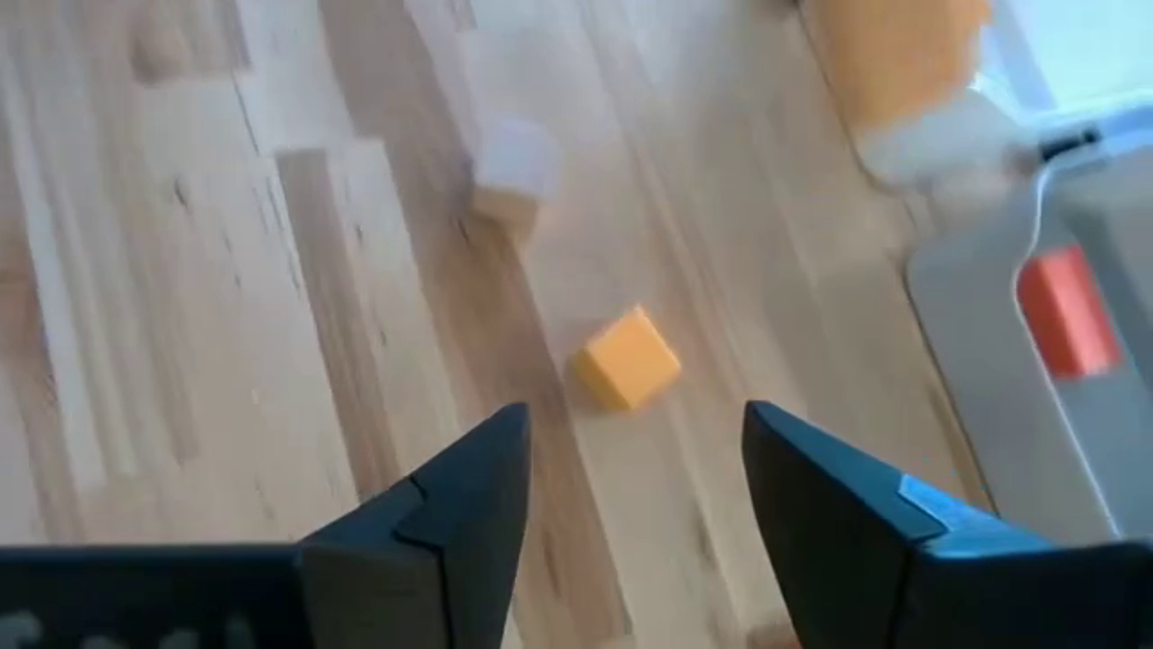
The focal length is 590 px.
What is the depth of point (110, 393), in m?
0.211
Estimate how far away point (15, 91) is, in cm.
22.4
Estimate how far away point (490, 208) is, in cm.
26.1
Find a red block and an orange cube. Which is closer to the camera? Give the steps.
Red block: pixel (1063, 305), depth ≈ 28.3 cm
Orange cube: pixel (626, 366), depth ≈ 22.9 cm
Comparison: 22.9 < 28.3
Closer: orange cube
